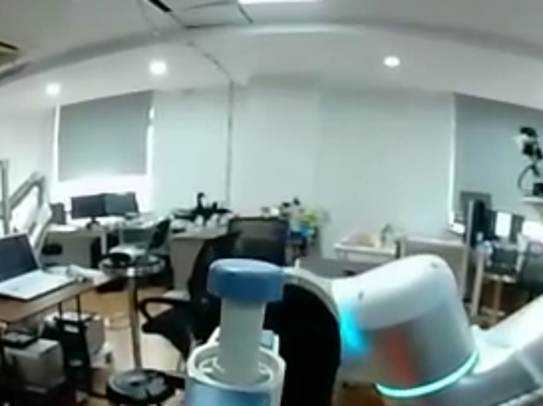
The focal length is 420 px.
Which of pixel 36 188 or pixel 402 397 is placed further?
pixel 36 188

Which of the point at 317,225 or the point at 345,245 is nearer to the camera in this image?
the point at 345,245

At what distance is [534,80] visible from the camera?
11.272 ft

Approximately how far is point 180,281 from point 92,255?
1.771 metres

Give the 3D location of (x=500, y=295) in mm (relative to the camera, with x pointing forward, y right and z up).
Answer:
(3809, 2344, -814)

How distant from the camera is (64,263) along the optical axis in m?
4.893

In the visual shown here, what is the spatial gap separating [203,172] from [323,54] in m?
2.142

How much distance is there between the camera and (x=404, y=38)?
322.1 cm

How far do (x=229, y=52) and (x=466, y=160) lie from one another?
2.871 metres

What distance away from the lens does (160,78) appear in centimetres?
477.3

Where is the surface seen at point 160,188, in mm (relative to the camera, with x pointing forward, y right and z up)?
(5378, -1425, 236)

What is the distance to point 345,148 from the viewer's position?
15.961ft

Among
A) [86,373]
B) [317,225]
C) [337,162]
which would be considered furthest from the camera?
[337,162]

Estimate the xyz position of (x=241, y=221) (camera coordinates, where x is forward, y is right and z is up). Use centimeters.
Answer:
(303.9, -21.2, -13.4)

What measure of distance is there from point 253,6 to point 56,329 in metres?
2.736

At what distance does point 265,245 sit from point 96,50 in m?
2.557

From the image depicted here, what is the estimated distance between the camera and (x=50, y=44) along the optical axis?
3.416m

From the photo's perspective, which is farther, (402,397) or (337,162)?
(337,162)

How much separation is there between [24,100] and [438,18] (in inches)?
192.78

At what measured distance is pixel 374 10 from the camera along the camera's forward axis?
301.7 cm

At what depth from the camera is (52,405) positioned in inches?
76.34

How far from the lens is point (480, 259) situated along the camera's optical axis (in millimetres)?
4009

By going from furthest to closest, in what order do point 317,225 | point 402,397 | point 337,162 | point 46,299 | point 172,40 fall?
1. point 337,162
2. point 317,225
3. point 172,40
4. point 46,299
5. point 402,397
